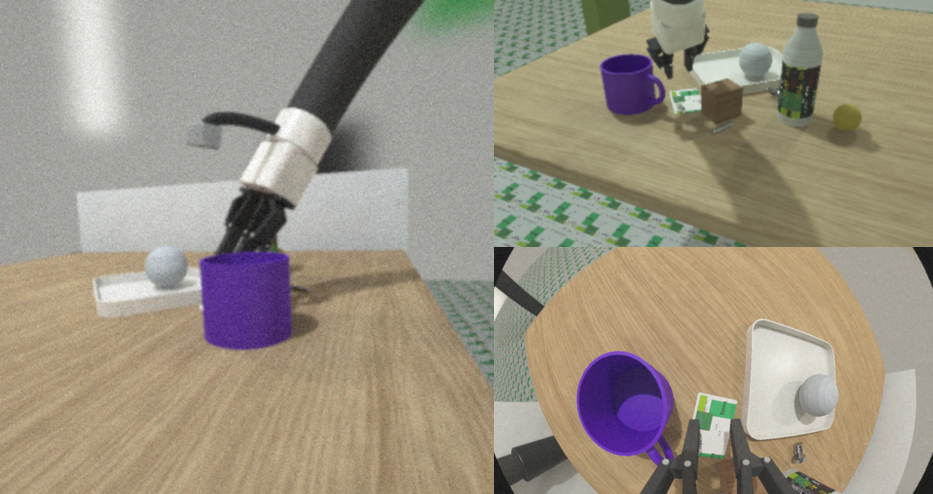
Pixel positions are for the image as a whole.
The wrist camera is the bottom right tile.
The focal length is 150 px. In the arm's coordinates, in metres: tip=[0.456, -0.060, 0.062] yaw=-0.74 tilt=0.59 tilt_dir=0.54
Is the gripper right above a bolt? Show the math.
Bolt: at (799, 456)
Where the gripper would land: (706, 416)
Gap right in the image: about 0.155 m
Gap up in the image: about -0.085 m
Image right, in the arm's axes = (cos(yaw), sin(yaw)) = (cos(-0.74), sin(-0.74)) = (0.738, -0.674)
Image up, in the arm's axes = (-sin(yaw), cos(yaw)) = (0.674, 0.738)
Move = gap right * image right + gap up * image up = 0.155 * (0.738, -0.674) + (-0.085) * (0.674, 0.738) = (0.057, -0.167) m
New position = tip + move = (0.456, -0.060) + (0.057, -0.167) = (0.513, -0.227) m
Distance to move = sqrt(0.057^2 + (-0.167)^2) = 0.176 m
Lined up (within 0.02 m)? 0.176 >= 0.02, so no
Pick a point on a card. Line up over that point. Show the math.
Card: at (713, 423)
Where the gripper would land: (706, 416)
Gap right in the image: about 0.010 m
Gap up in the image: about -0.010 m
Image right, in the arm's axes = (cos(yaw), sin(yaw)) = (cos(-0.74), sin(-0.74)) = (0.738, -0.674)
Image up, in the arm's axes = (-sin(yaw), cos(yaw)) = (0.674, 0.738)
Move = gap right * image right + gap up * image up = 0.010 * (0.738, -0.674) + (-0.010) * (0.674, 0.738) = (0.001, -0.014) m
New position = tip + move = (0.456, -0.060) + (0.001, -0.014) = (0.457, -0.074) m
Distance to move = sqrt(0.001^2 + (-0.014)^2) = 0.014 m
Already lined up (within 0.02 m)? 0.014 < 0.02, so yes
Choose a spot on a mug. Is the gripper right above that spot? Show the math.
Mug: at (625, 405)
Where the gripper would land: (706, 416)
Gap right in the image: about -0.106 m
Gap up in the image: about 0.012 m
Image right, in the arm's axes = (cos(yaw), sin(yaw)) = (cos(-0.74), sin(-0.74)) = (0.738, -0.674)
Image up, in the arm's axes = (-sin(yaw), cos(yaw)) = (0.674, 0.738)
Move = gap right * image right + gap up * image up = -0.106 * (0.738, -0.674) + 0.012 * (0.674, 0.738) = (-0.070, 0.080) m
New position = tip + move = (0.456, -0.060) + (-0.070, 0.080) = (0.386, 0.020) m
Distance to move = sqrt((-0.070)^2 + 0.080^2) = 0.106 m
Lined up (within 0.02 m)? 0.106 >= 0.02, so no
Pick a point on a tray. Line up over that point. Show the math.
Tray: at (782, 380)
Where the gripper would land: (706, 416)
Gap right in the image: about 0.119 m
Gap up in the image: about 0.046 m
Image right, in the arm's axes = (cos(yaw), sin(yaw)) = (cos(-0.74), sin(-0.74)) = (0.738, -0.674)
Image up, in the arm's axes = (-sin(yaw), cos(yaw)) = (0.674, 0.738)
Move = gap right * image right + gap up * image up = 0.119 * (0.738, -0.674) + 0.046 * (0.674, 0.738) = (0.119, -0.046) m
New position = tip + move = (0.456, -0.060) + (0.119, -0.046) = (0.575, -0.106) m
Distance to move = sqrt(0.119^2 + (-0.046)^2) = 0.128 m
Already lined up (within 0.02 m)? 0.128 >= 0.02, so no
